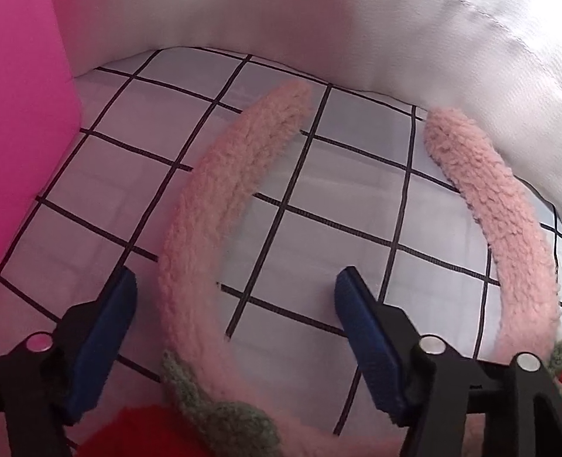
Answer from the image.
The camera sees the surface at column 250, row 83 at a depth of twenty-seven centimetres.
The image puts the surface at column 356, row 74 at a depth of twenty-seven centimetres.
Seen from the camera, the surface at column 136, row 169 lies at a depth of twenty-two centimetres.
The actual distance between the surface at column 16, row 371 and the surface at column 136, row 169 is close to eighteen centimetres.
The surface at column 250, row 83 and the surface at column 92, row 268 are eighteen centimetres apart.
The surface at column 385, row 214 is more remote from the camera than the surface at column 449, row 417 by seventeen centimetres.
From where the picture was taken, the surface at column 92, row 268 is about nineteen centimetres away.
In the real scene, the surface at column 385, row 214 and the surface at column 449, row 417 are separated by eighteen centimetres, point to point.
